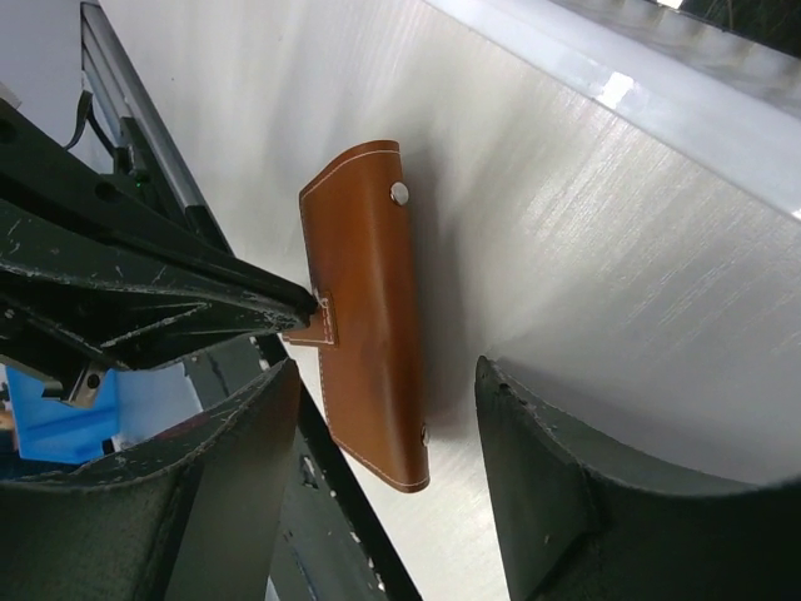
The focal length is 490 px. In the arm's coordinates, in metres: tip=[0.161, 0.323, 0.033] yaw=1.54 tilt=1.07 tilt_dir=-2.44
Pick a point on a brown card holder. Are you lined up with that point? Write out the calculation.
Brown card holder: pixel (354, 212)
Where the gripper would land if lowered straight down: (398, 368)
Error right in the image ≈ -0.017 m
Error up in the image ≈ 0.047 m
Image right, in the arm's axes = (cos(yaw), sin(yaw)) = (cos(1.54), sin(1.54)) = (0.031, 1.000)
Image up, in the arm's axes = (-sin(yaw), cos(yaw)) = (-1.000, 0.031)
Move = error right × image right + error up × image up = -0.017 × (0.031, 1.000) + 0.047 × (-1.000, 0.031) = (-0.048, -0.016) m
Goal = tip + move = (0.161, 0.323) + (-0.048, -0.016) = (0.113, 0.307) m
Distance to move = √((-0.048)² + (-0.016)²) = 0.051 m
Lined up (within 0.02 m)? 0.051 ≥ 0.02, so no
